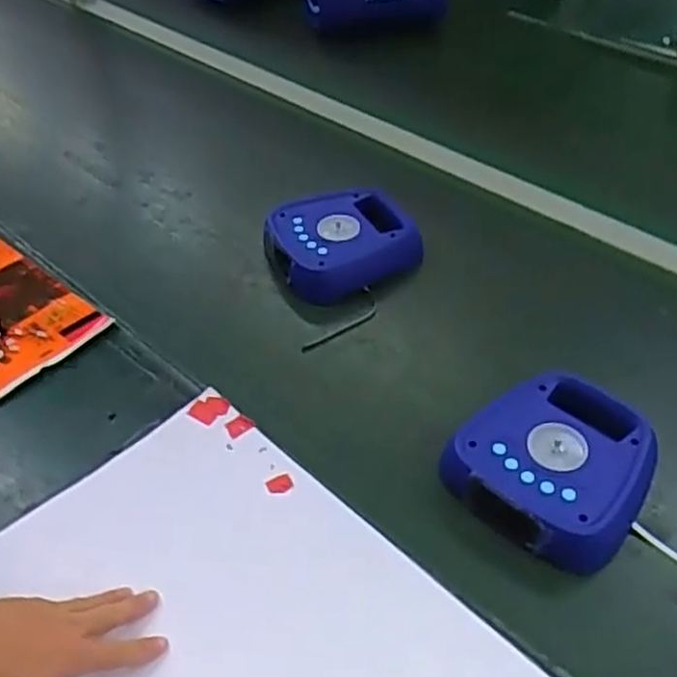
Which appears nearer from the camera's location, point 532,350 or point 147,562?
point 147,562

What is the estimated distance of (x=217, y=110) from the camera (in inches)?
46.14

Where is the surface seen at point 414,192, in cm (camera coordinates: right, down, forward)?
(10.0, -19.2, 97.9)

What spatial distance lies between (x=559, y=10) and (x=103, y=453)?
1.10 m

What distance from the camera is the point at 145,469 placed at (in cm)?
68.0

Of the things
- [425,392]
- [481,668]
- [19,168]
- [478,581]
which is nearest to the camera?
[481,668]

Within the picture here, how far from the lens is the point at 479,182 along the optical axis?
982 mm

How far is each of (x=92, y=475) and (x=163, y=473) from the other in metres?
0.06

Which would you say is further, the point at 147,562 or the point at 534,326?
the point at 534,326

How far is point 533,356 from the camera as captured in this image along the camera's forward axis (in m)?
0.79

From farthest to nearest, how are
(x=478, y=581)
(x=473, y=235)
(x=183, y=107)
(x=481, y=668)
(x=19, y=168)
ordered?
(x=183, y=107) > (x=19, y=168) > (x=473, y=235) > (x=478, y=581) > (x=481, y=668)

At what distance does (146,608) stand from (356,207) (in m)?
0.51

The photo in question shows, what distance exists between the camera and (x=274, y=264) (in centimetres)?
86.5

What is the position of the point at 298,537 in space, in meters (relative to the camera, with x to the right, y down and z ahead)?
(-0.034, 0.169, 0.630)

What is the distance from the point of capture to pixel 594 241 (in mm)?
887

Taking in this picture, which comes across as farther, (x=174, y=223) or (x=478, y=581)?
(x=174, y=223)

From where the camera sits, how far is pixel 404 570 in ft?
1.97

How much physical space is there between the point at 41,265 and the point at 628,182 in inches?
37.24

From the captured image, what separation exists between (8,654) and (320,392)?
1.256ft

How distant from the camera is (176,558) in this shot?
629 millimetres

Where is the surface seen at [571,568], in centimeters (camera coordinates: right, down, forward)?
(18.8, 18.6, 59.7)

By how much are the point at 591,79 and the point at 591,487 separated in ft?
2.72

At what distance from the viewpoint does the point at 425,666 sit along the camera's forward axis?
1.791 ft
